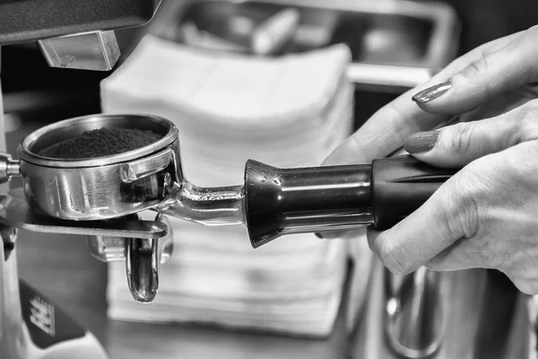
> How wide is the stack of paper napkins, so I know how far to open the claw, in metres?
0.179 m, roughly.
> Which is closer to where the photo was taken from, the stack of paper napkins or the portafilter basket located at [100, 172]?
The closer one is the portafilter basket.
> what length is the metal rim located at [99, 161]
Report lengths in metres.
I'd put the metal rim located at [99, 161] at 0.068 m.
